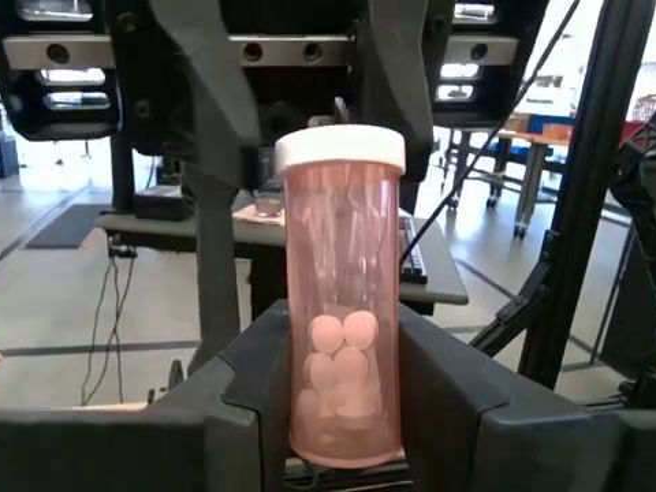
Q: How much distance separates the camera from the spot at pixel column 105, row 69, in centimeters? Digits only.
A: 15.1
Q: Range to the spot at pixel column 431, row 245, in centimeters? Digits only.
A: 111.5
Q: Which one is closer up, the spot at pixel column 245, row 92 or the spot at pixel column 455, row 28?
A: spot at pixel column 245, row 92
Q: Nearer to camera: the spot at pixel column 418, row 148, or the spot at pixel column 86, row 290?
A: spot at pixel column 418, row 148
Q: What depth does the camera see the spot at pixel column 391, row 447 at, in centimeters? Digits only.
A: 8.5
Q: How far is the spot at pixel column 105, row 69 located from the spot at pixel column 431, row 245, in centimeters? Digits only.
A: 102.1
